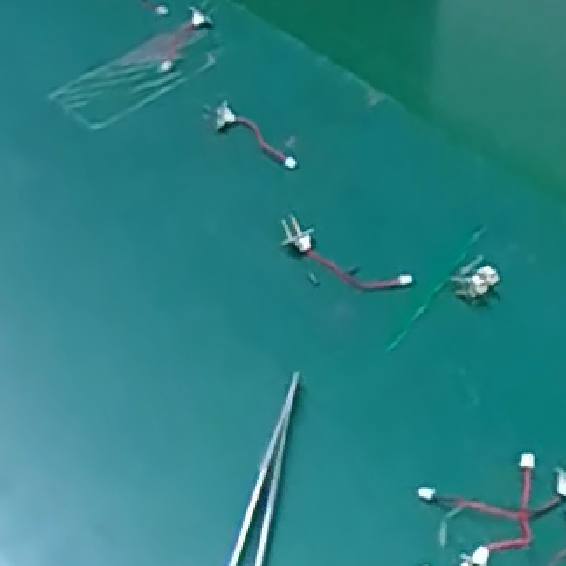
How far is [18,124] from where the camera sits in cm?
54.2

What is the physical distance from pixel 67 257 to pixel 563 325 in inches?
8.98

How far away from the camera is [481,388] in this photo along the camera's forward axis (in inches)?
15.08

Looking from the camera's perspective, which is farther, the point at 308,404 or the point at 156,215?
the point at 156,215

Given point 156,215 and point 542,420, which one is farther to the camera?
point 156,215

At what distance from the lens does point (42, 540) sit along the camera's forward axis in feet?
1.116

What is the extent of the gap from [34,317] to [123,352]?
0.045 metres

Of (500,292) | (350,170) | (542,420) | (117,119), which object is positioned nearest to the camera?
(542,420)

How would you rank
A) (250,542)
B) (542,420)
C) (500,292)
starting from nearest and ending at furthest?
(250,542) → (542,420) → (500,292)

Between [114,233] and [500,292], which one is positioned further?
[114,233]

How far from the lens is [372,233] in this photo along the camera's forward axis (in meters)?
0.441

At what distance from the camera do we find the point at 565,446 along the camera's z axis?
35.7 cm

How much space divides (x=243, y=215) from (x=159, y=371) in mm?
100

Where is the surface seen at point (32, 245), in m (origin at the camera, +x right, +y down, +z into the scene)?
(-0.122, -0.019, 0.474)

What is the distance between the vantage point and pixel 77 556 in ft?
1.098

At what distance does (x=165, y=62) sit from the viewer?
1.832ft

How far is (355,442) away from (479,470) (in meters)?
0.046

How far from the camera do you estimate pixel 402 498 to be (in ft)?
1.132

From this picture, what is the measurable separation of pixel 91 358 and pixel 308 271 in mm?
101

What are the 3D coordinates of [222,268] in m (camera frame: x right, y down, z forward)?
(-0.027, -0.007, 0.442)

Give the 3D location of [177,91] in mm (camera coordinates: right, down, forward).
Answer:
(-59, -107, 540)

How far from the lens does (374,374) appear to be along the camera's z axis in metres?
0.389

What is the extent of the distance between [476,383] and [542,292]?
6.1 cm
